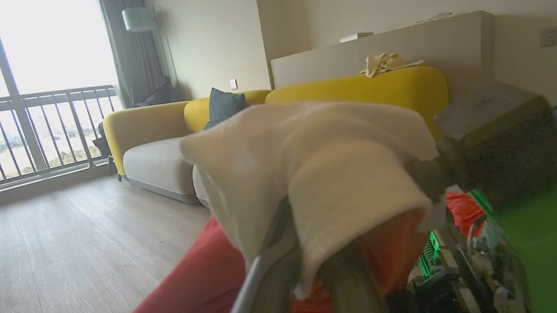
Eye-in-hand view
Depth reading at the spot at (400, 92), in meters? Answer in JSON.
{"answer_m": 1.29}
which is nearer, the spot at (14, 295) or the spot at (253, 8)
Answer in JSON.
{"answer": "spot at (14, 295)"}
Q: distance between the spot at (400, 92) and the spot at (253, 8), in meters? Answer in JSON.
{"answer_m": 1.47}
